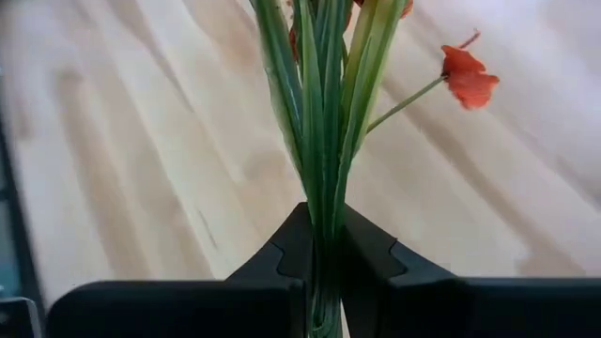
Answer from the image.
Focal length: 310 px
depth reading for the surface at x=243, y=240 = 0.217 m
the surface at x=346, y=246 to the surface at x=109, y=176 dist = 0.259 m
Euclidean distance the surface at x=243, y=240 to the surface at x=439, y=272 = 0.173 m
the surface at x=53, y=255 compared to the surface at x=294, y=93, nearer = the surface at x=294, y=93
the surface at x=439, y=272 range from camera = 0.061 m
the surface at x=362, y=64 depth (from camera) = 0.089 m
spatial distance the surface at x=294, y=93 to the surface at x=53, y=255 = 0.288 m
